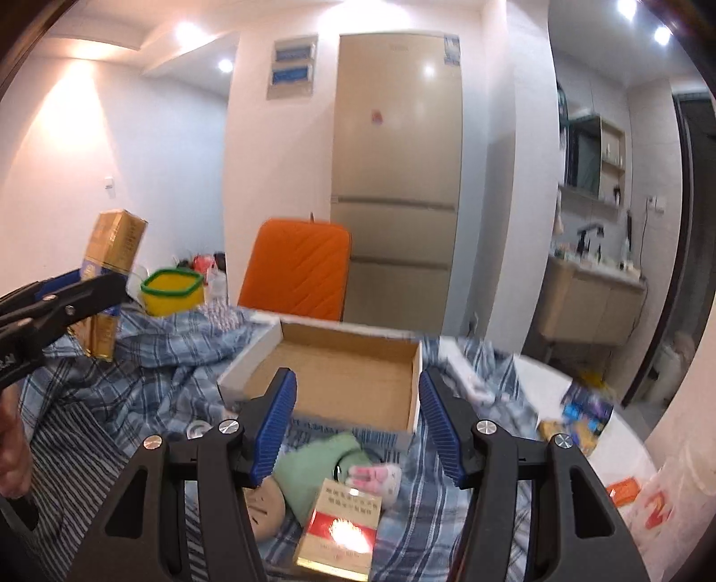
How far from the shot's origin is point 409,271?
112.0cm

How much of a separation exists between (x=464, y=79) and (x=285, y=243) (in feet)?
4.824

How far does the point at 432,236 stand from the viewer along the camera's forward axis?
105.3 centimetres

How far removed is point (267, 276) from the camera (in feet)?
2.612

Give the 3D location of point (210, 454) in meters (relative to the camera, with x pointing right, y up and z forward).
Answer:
(-0.044, -0.045, 0.064)

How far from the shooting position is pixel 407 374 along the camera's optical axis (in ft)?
1.320

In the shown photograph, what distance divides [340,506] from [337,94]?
123.9 centimetres

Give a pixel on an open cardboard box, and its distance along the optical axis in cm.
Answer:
(340, 381), 38.3 cm

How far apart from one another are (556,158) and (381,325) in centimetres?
114.7

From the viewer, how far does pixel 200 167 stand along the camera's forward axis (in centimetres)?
259.4

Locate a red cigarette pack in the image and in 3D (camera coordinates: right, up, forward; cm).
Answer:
(340,528), at (-1.3, -17.5, 15.9)

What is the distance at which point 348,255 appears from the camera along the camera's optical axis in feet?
2.255

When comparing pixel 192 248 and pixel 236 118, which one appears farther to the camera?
pixel 192 248

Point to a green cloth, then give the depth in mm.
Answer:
[313,466], 223 mm

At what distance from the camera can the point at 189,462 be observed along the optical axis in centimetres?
6.3

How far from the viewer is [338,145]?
0.974 m

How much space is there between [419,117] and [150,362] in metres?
1.127

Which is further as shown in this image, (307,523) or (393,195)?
(393,195)

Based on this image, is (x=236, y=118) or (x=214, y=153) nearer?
(x=236, y=118)

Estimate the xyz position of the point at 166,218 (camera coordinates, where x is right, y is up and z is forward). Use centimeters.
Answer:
(-210.1, 92.0, 238.5)
